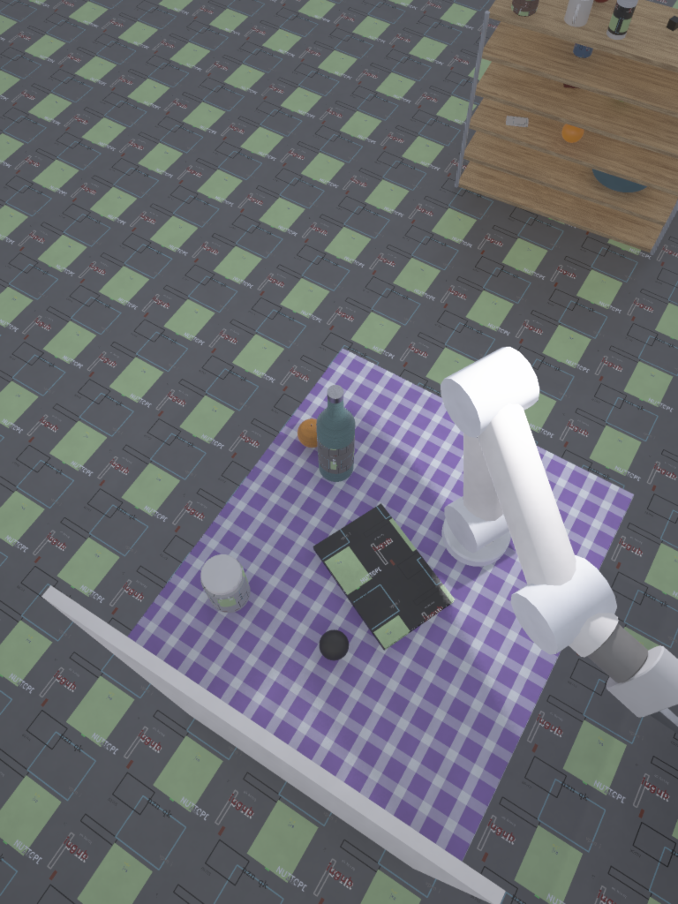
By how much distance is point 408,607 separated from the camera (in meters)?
1.429

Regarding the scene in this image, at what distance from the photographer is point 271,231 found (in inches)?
119.13

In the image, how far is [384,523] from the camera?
4.957ft

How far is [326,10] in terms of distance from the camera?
12.217ft

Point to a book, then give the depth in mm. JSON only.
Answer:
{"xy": [383, 576], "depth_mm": 1458}

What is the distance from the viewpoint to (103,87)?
3447 millimetres

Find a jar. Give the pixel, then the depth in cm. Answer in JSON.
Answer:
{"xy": [225, 583], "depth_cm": 133.8}

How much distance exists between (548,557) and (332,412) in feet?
1.588

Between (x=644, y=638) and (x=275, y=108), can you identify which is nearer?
(x=644, y=638)

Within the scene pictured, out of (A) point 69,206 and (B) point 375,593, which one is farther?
(A) point 69,206

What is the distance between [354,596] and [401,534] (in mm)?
162

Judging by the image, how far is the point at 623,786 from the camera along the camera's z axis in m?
2.058

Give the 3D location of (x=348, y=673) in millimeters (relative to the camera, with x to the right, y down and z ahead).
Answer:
(18, 418, 1387)

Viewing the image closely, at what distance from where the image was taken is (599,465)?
99.37 inches

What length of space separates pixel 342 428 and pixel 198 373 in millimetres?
1431

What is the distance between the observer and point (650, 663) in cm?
104.2

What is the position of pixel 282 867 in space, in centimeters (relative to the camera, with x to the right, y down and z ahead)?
(-15.3, 111.5, 196.7)

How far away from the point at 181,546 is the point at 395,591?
1133mm

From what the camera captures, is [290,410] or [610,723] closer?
[610,723]
